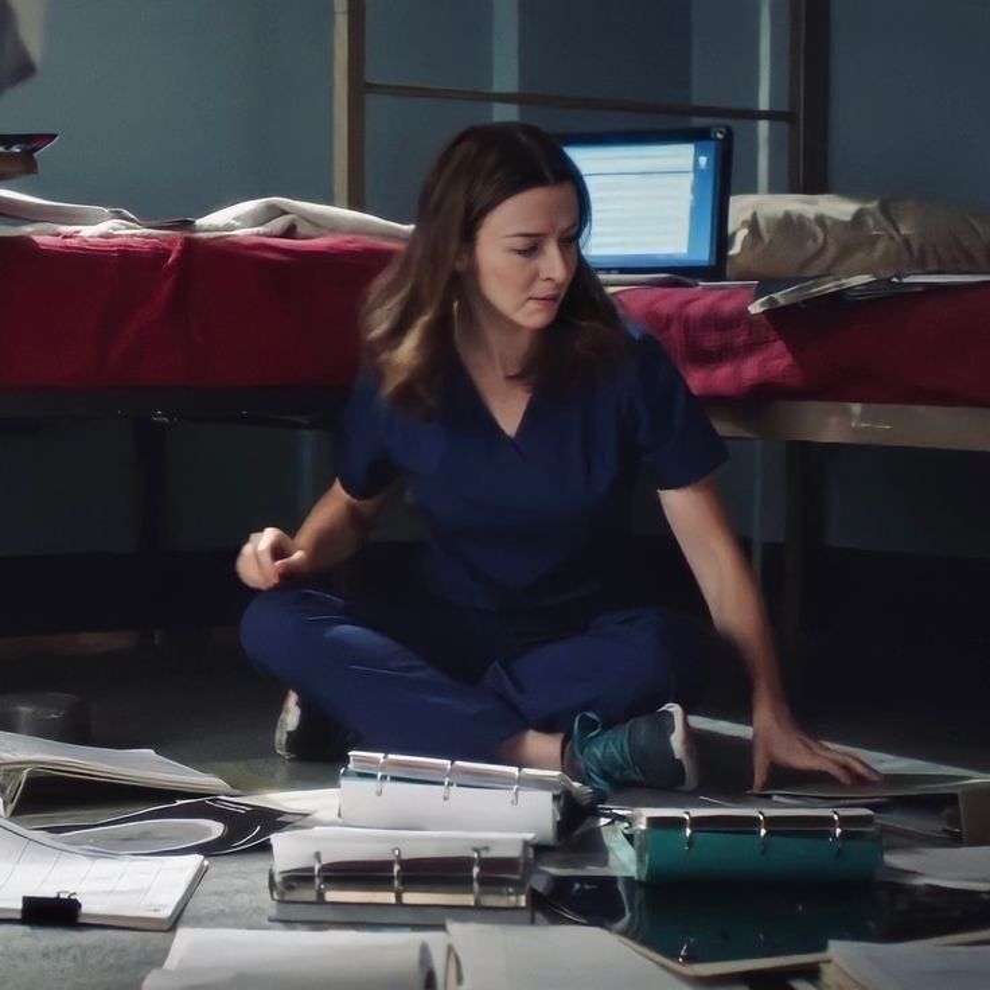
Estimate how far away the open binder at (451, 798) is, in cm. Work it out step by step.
Edges: (338, 787), (588, 811)
Real size ≈ 24.4 cm
Size in pixels = √((588 - 338)² + (811 - 787)²) = 251 px
Focal length ≈ 3230 px
Distance from the camera = focal length · real size / size in pixels = 3230 · 24.4 / 251 = 314.0 cm
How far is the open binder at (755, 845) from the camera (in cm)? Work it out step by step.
Edges: (631, 845), (882, 845)
Real size ≈ 23.2 cm
Size in pixels = 882 - 631 = 251 px
Distance from the camera = focal length · real size / size in pixels = 3230 · 23.2 / 251 = 298.5 cm
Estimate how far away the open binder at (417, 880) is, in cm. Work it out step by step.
Edges: (268, 872), (532, 875)
Real size ≈ 23.8 cm
Size in pixels = √((532 - 268)² + (875 - 872)²) = 264 px
Distance from the camera = focal length · real size / size in pixels = 3230 · 23.8 / 264 = 291.2 cm
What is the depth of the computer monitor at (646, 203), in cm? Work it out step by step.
Edges: (560, 139), (733, 140)
Real size ≈ 25.3 cm
Size in pixels = √((733 - 560)² + (140 - 139)²) = 173 px
Distance from the camera = focal length · real size / size in pixels = 3230 · 25.3 / 173 = 472.4 cm
